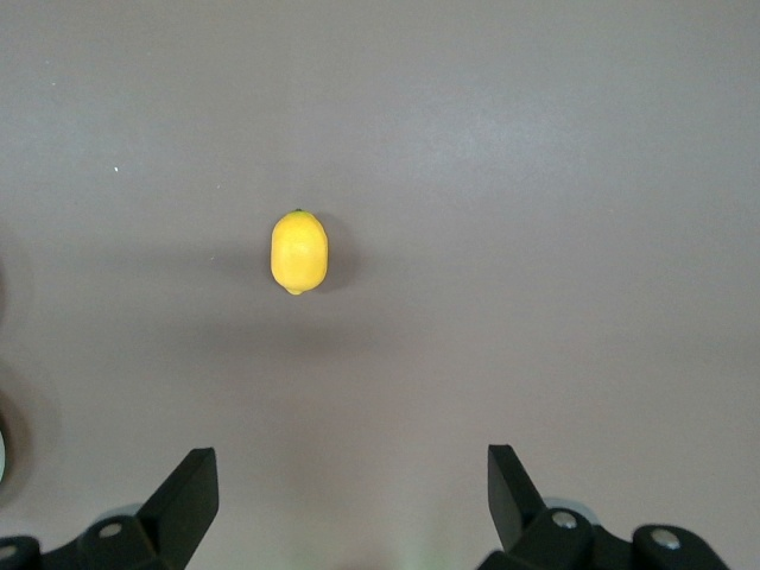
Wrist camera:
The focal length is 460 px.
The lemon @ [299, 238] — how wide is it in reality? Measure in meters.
roughly 0.059 meters

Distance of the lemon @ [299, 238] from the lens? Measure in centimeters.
Somewhere near 47.4 centimeters.

